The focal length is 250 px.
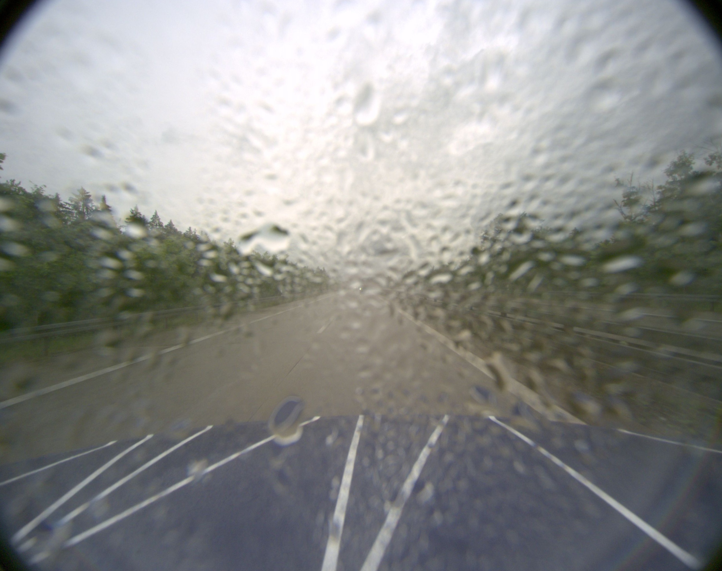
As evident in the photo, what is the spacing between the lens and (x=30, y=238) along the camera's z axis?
9.35m

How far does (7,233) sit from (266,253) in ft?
69.2

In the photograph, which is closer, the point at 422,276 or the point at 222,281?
the point at 222,281

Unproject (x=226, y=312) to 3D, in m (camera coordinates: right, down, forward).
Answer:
(-8.98, 1.63, 16.74)

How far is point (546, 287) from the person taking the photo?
1076 inches

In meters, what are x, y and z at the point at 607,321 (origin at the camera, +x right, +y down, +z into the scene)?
(10.24, 1.36, 10.61)

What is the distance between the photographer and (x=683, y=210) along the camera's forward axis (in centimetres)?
3940

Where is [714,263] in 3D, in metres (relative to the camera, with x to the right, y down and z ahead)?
(19.64, -1.42, 14.16)

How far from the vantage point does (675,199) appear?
39.8 metres

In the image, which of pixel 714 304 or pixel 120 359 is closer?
pixel 120 359

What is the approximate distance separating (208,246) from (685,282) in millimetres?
89544

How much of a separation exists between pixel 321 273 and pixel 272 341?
227 ft

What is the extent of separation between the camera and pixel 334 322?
37.2ft

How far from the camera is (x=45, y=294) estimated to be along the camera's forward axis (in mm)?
8536

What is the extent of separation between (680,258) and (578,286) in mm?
8108

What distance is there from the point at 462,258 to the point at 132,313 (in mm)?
46276

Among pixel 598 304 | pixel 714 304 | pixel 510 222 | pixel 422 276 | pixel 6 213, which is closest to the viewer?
pixel 6 213

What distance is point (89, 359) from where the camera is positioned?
6.50 m

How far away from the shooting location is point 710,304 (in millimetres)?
11675

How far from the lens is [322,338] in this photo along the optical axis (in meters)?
8.07

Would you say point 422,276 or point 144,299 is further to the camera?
point 422,276

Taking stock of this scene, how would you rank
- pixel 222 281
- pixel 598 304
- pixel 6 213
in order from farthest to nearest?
pixel 222 281
pixel 598 304
pixel 6 213

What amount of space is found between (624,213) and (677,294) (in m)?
32.6
